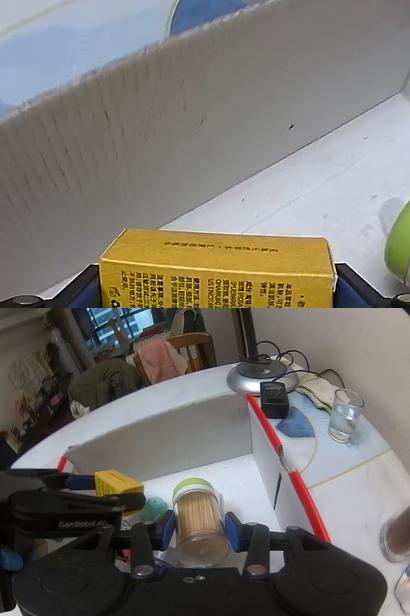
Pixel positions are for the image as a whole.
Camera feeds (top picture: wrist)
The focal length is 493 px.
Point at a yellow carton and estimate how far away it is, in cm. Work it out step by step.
Location: (218, 295)
Opposite edges: (100, 289), (331, 301)
Span in the image = √((331 - 100)² + (301 - 289)²) = 231 px
True span ≈ 6.4 cm
Depth = focal length · true span / span in the image = 493 · 6.4 / 231 = 13.7 cm
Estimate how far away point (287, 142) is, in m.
0.248
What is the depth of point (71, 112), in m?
0.151
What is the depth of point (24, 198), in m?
0.163
